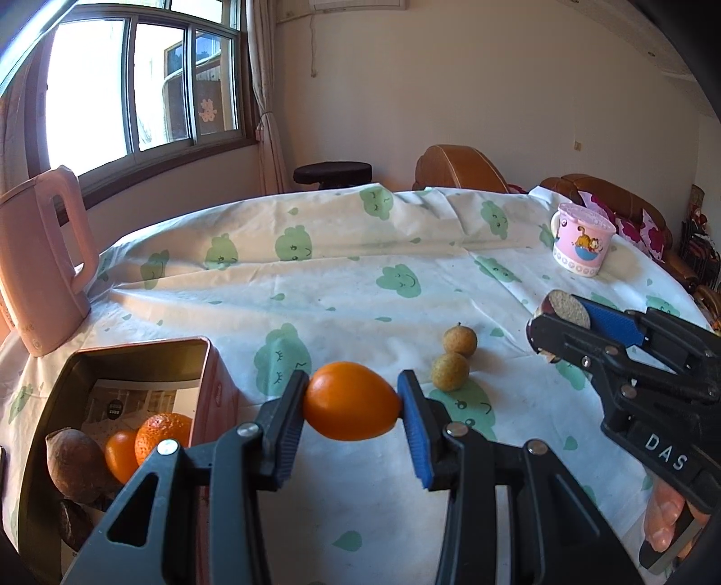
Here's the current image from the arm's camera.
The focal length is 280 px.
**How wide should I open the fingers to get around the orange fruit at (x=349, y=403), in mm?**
37 mm.

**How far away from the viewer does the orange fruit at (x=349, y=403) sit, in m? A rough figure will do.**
0.10 m.

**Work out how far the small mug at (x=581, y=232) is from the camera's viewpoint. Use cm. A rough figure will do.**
27 cm.

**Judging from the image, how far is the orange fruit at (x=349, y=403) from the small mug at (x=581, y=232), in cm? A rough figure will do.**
38 cm.

